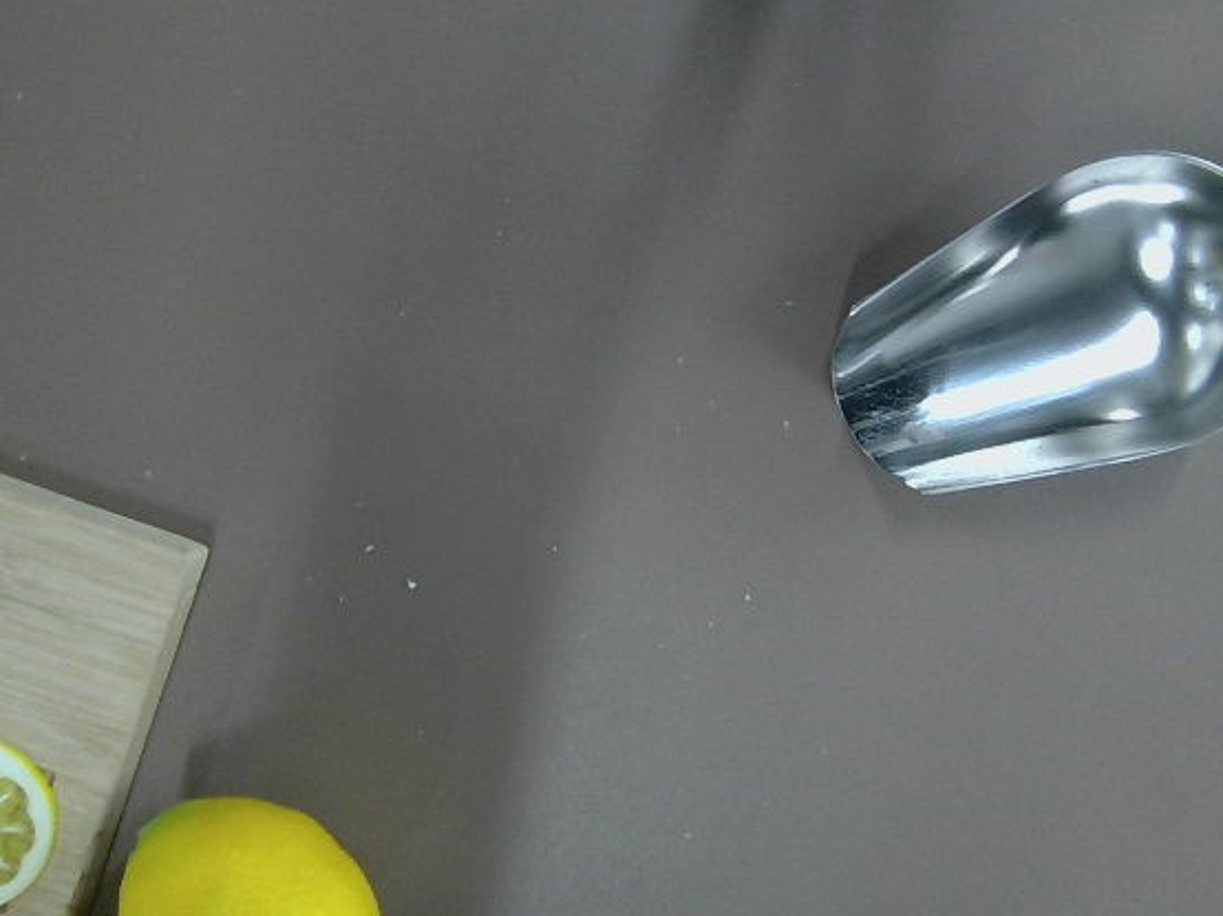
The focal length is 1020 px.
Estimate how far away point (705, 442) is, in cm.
36.0
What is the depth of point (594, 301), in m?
0.359
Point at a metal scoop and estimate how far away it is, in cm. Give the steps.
Position in the image: (1107, 321)
Edges: (1094, 163), (1165, 448)
Apparent size = √((1165 - 1094)² + (448 - 163)²) = 294 px
Actual size ≈ 9.8 cm
Depth = focal length · actual size / apparent size = 1020 · 9.8 / 294 = 34.0 cm
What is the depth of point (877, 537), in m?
0.362
